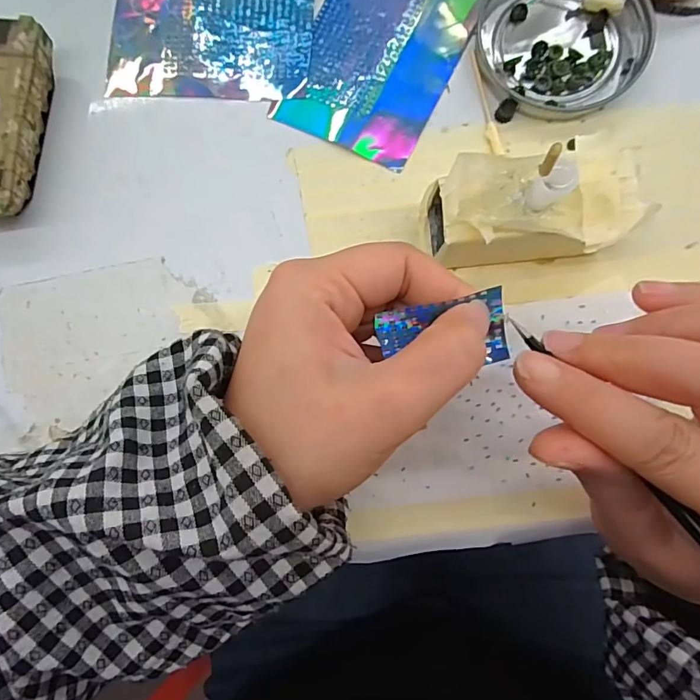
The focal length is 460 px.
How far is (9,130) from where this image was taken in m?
0.21

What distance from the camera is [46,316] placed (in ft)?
0.72

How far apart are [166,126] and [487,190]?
0.16 m

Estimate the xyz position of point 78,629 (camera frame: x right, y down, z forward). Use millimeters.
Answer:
(-91, 94, 136)

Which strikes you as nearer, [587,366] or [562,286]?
[587,366]

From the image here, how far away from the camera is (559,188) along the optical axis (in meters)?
0.20

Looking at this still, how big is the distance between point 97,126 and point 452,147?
0.18 m

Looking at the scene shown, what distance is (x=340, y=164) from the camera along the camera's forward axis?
24.3cm

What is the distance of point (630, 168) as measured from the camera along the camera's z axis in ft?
0.70

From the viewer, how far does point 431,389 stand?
139 mm

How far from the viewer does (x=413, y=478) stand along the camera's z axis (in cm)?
21.6

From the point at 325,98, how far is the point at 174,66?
8.1 centimetres

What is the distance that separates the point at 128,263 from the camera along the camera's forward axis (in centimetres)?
22.8

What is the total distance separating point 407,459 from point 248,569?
0.10 metres

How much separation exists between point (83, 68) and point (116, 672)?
0.28 metres

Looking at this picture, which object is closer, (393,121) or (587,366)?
(587,366)

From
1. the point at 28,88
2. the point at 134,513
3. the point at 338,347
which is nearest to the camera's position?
the point at 134,513

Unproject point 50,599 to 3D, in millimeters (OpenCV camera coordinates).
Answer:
(-97, 81, 132)

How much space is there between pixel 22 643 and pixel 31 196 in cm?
20.9

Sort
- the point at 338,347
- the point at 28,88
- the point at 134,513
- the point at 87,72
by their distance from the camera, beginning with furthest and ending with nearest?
the point at 87,72 > the point at 28,88 > the point at 338,347 > the point at 134,513

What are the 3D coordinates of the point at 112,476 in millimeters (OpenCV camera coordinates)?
(-72, 39, 129)

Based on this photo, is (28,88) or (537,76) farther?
(537,76)

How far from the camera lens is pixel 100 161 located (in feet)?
0.78
